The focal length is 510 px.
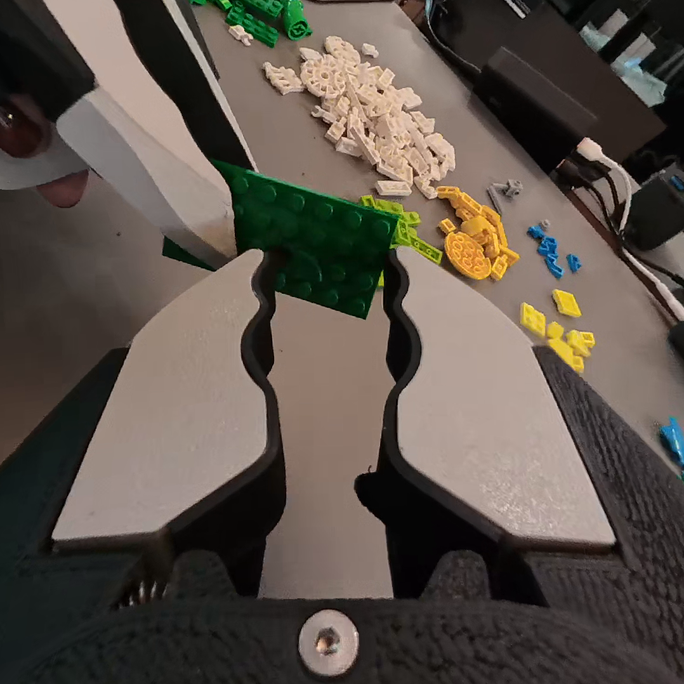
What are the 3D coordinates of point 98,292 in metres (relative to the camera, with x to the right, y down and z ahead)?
(-0.083, -0.018, 0.171)

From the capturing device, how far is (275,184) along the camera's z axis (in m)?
0.132

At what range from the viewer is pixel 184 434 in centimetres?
7.8

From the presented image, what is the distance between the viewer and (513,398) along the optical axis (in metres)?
0.085

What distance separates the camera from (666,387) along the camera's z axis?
34.1cm

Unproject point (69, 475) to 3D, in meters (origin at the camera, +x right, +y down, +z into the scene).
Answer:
(-0.038, 0.018, 0.072)

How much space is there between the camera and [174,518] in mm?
67

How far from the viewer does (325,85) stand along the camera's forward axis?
293 mm

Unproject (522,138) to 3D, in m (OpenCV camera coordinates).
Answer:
(0.155, -0.178, 0.426)

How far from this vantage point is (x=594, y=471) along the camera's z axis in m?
0.074

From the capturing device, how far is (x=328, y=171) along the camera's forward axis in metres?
0.269

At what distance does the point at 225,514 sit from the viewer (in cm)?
7.0
